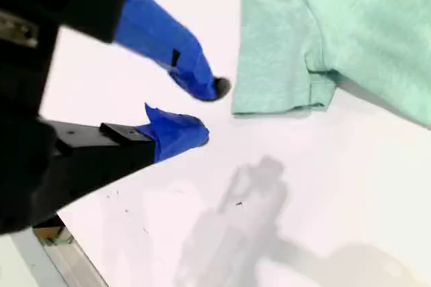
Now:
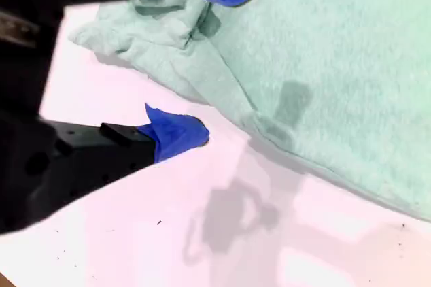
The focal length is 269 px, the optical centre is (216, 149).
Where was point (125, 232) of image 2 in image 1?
[201, 198]
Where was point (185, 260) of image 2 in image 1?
[278, 256]
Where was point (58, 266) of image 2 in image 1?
[103, 204]
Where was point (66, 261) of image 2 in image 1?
[114, 202]
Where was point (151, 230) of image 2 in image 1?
[239, 207]
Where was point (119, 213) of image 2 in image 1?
[199, 174]
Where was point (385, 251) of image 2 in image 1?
out of view
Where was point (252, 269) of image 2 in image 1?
out of view
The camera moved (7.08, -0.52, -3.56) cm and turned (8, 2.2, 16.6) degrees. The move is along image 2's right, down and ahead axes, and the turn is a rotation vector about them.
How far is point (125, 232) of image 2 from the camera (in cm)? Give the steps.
In image 1: (201, 198)
Lens distortion: small
Without the rotation = (201, 198) rotated by (-8, -2.2, -16.6) degrees = (211, 242)
Shift in x = 211 − 125 = 86 px
Pixels from centre = 211 − 216 = -5 px
Depth = (focal length × move right − pixels from centre × move ahead) / shift = (269 × 7.08 − (-5) × (-3.56)) / 86 = (1904.52 − 17.8) / 86 = 1886.72 / 86 = 21.9 cm
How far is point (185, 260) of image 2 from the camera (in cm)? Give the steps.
In image 1: (278, 256)
Lens distortion: small
Without the rotation = (278, 256) rotated by (-8, -2.2, -16.6) degrees = (306, 278)
Shift in x = 306 − 185 = 121 px
Pixels from centre = 306 − 216 = 90 px
Depth = (focal length × move right − pixels from centre × move ahead) / shift = (269 × 7.08 − 90 × (-3.56)) / 121 = (1904.52 − (-320.4)) / 121 = 2224.92 / 121 = 18.4 cm
